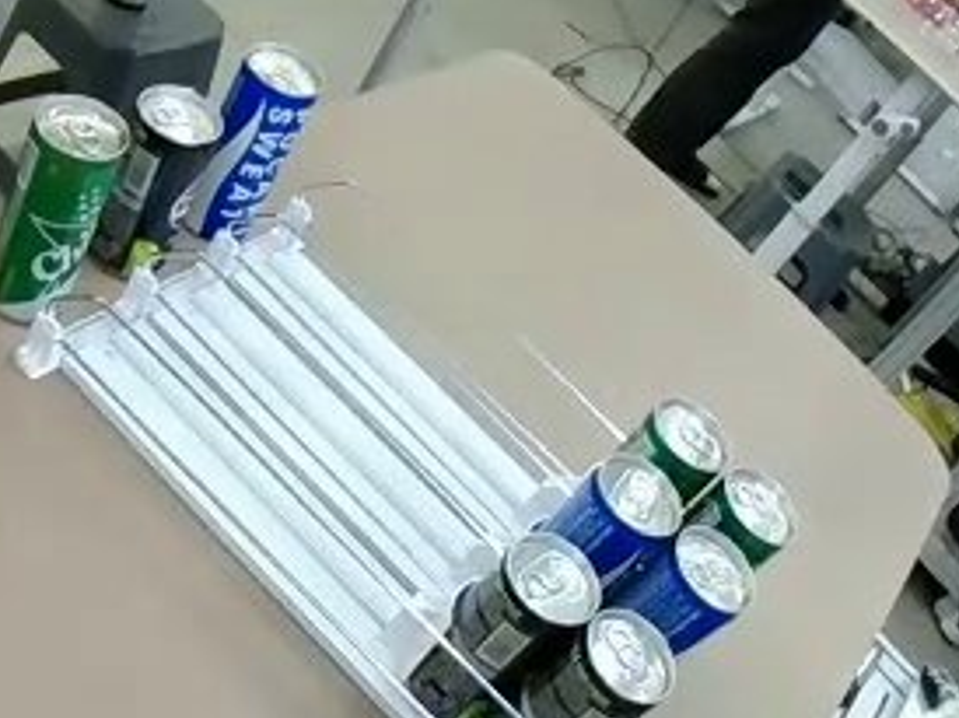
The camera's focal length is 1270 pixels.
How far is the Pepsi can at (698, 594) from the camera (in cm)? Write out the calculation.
Real size ≈ 5.4 cm
Edges: (649, 554), (731, 621)
Apparent size = sqrt((731 - 649)^2 + (621 - 554)^2) = 106 px
Distance = focal length * real size / apparent size = 1270 * 5.4 / 106 = 64.7 cm
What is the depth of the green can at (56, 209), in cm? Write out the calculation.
Real size ≈ 4.8 cm
Edges: (13, 195), (96, 223)
Apparent size = sqrt((96 - 13)^2 + (223 - 195)^2) = 88 px
Distance = focal length * real size / apparent size = 1270 * 4.8 / 88 = 69.3 cm
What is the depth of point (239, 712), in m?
0.631
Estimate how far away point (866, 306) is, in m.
3.088
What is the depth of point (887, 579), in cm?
93.1
